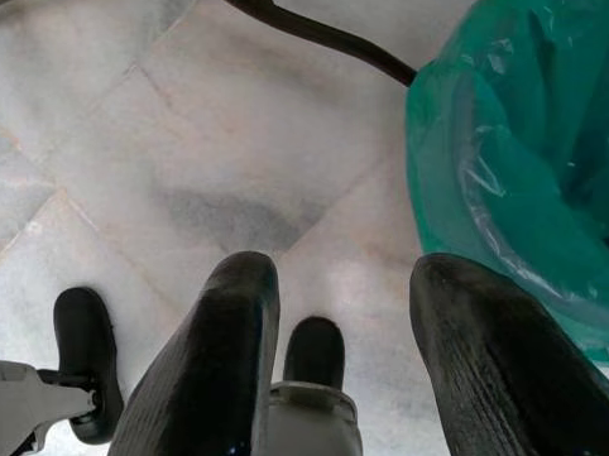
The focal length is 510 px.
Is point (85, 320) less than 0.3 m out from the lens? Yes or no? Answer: no
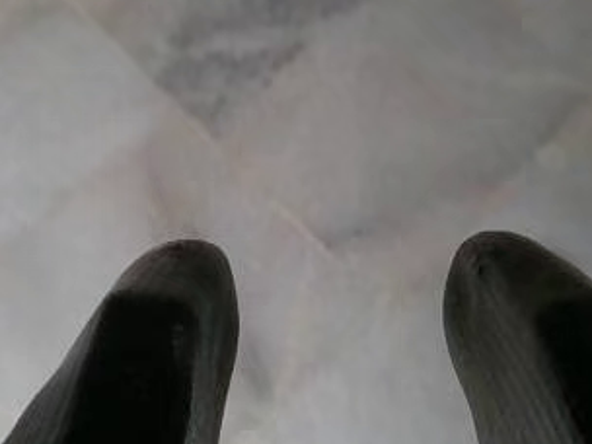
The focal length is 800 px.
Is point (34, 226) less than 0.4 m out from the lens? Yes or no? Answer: no
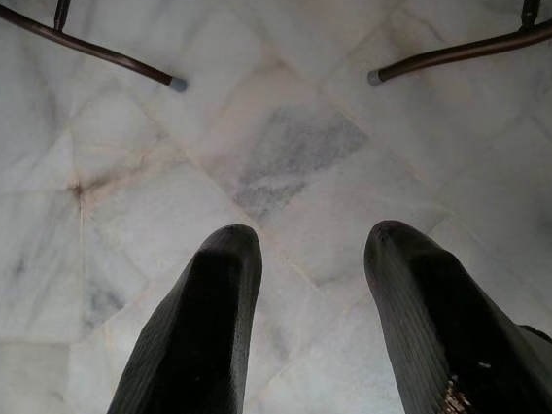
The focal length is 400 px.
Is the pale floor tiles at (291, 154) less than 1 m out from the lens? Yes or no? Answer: yes
